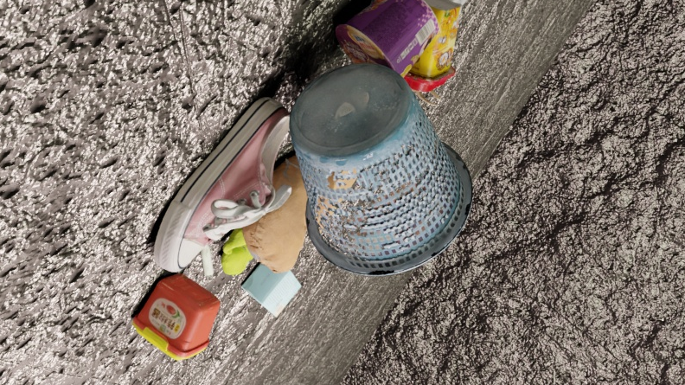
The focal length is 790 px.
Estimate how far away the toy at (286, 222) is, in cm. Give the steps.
Opposite edges: (297, 157), (247, 248)
Physical size ≈ 15.3 cm
Size in the image = √((297 − 247)² + (248 − 157)²) = 104 px
Distance from the camera = focal length × physical size / size in the image = 790 × 15.3 / 104 = 116.2 cm
